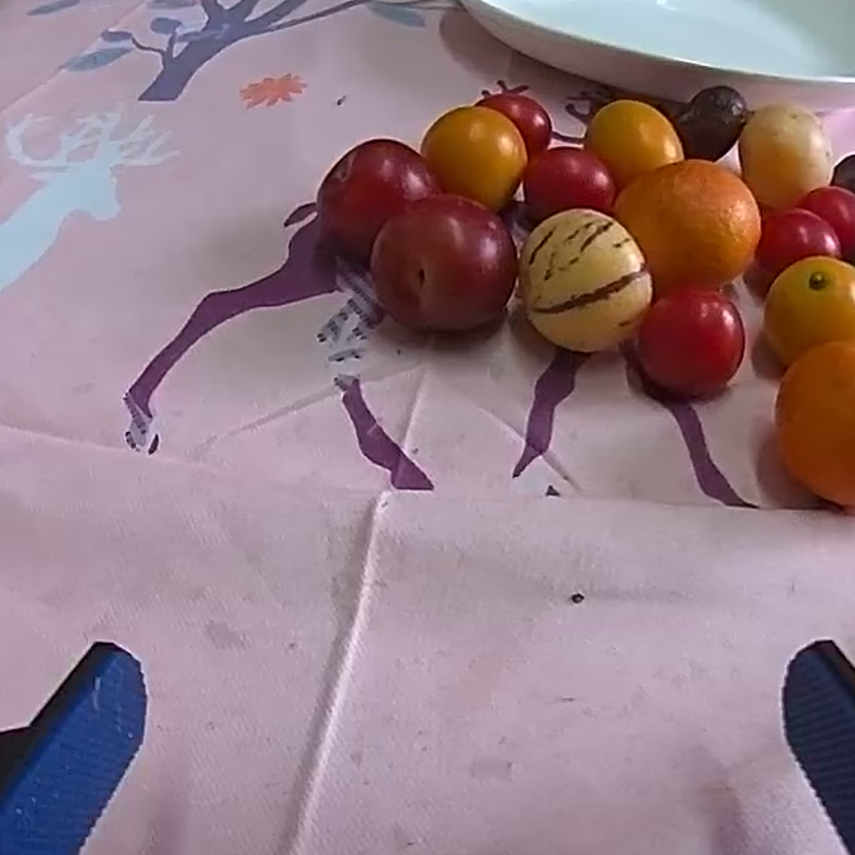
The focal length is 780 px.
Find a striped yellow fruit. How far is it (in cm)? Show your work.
Position in the image: (583, 276)
Edge pixels: (559, 212), (607, 348)
Apparent size = √((607 - 559)² + (348 - 212)²) = 144 px
True size ≈ 3.9 cm
Distance = focal length × true size / apparent size = 780 × 3.9 / 144 = 21.1 cm
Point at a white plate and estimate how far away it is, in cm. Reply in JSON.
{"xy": [647, 13], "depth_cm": 40.2}
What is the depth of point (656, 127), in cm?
25.2
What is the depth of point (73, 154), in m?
0.30
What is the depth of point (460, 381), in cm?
21.7
